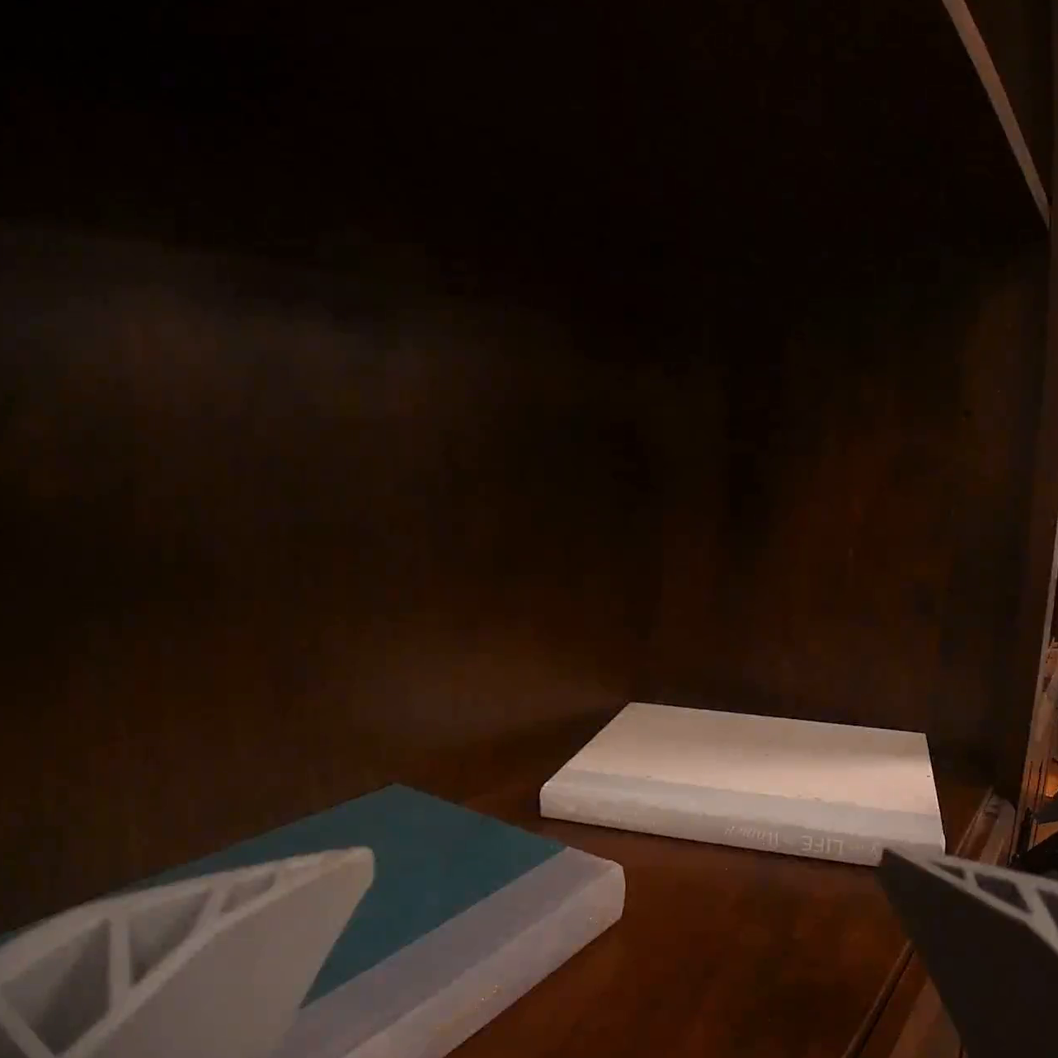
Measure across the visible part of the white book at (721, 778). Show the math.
Physical size ≈ 23.7 cm
Edges: (568, 762), (939, 803)
Apparent size = √((939 − 568)² + (803 − 762)²) = 373 px
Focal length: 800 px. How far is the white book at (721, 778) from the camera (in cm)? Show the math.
Depth = focal length × physical size / apparent size = 800 × 23.7 / 373 = 50.8 cm
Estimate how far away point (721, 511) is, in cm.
66.9
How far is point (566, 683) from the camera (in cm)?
60.1
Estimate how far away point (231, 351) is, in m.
0.345
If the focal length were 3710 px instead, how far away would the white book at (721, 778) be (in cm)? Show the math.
Depth = focal length × physical size / apparent size = 3710 × 23.7 / 373 = 235.7 cm
